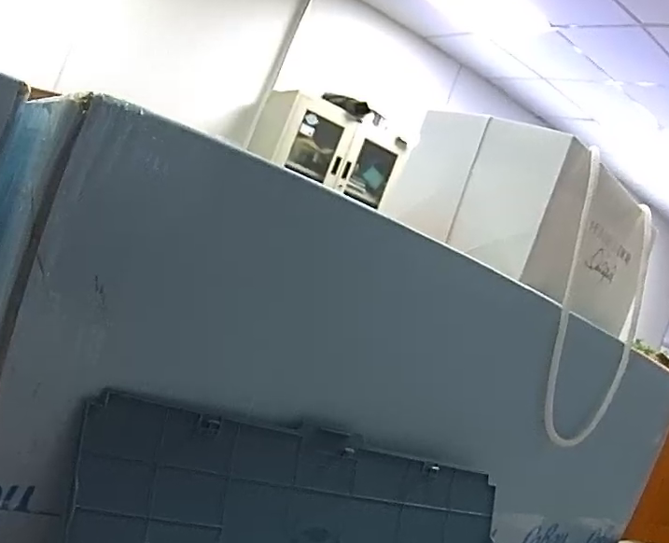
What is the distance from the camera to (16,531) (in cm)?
20.5

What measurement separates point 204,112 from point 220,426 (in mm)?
3751

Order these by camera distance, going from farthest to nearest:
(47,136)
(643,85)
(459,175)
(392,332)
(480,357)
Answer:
1. (643,85)
2. (459,175)
3. (480,357)
4. (392,332)
5. (47,136)

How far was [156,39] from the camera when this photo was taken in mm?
3619

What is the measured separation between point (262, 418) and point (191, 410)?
0.100 ft

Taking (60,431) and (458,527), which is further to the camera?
(458,527)

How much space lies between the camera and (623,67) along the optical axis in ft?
11.65

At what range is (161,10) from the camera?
3.61 meters

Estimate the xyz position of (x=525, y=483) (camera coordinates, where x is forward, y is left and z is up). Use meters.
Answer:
(0.368, -0.109, -0.116)

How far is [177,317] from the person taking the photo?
22.8cm

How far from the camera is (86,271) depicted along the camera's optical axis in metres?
0.21

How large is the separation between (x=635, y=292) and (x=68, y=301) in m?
0.33

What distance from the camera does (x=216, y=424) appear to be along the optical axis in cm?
23.7

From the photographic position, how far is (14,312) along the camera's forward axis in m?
0.20

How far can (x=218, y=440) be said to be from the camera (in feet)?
0.78

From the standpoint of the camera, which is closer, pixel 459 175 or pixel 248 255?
pixel 248 255

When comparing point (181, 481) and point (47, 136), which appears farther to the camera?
point (181, 481)

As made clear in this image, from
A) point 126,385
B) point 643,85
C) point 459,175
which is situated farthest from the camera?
point 643,85

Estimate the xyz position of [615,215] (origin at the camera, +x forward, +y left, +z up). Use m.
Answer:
(0.399, -0.169, 0.039)

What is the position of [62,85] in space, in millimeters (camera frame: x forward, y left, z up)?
(3402, 1402, 1030)

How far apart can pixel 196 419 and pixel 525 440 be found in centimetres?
20.0

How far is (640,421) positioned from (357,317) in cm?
27.4

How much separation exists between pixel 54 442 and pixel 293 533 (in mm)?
97
